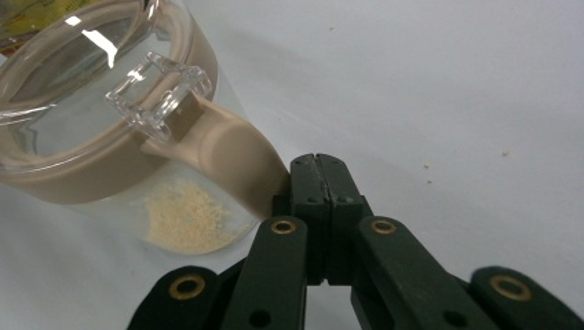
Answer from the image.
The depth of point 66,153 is 3 inches.
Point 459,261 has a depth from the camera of 5 inches.
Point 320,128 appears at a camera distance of 7 inches.
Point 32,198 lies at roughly 8 inches from the camera.
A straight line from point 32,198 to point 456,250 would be 10 inches long.
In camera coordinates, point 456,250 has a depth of 5 inches.
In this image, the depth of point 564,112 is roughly 6 inches.
